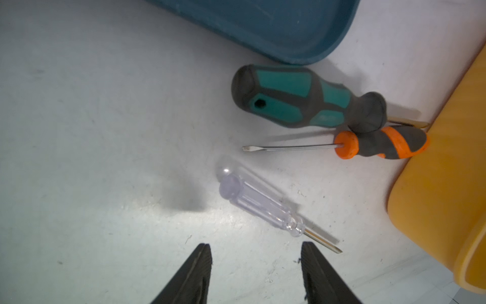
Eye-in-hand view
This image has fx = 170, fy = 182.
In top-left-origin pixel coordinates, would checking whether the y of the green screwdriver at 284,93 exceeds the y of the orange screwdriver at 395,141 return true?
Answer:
no
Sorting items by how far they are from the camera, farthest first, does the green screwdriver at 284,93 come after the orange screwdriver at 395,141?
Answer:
yes
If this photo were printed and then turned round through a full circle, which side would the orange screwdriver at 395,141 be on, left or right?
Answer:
right
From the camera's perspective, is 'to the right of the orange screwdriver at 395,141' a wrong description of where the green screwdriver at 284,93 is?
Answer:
yes
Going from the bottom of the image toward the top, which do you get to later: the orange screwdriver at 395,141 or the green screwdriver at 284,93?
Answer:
the green screwdriver
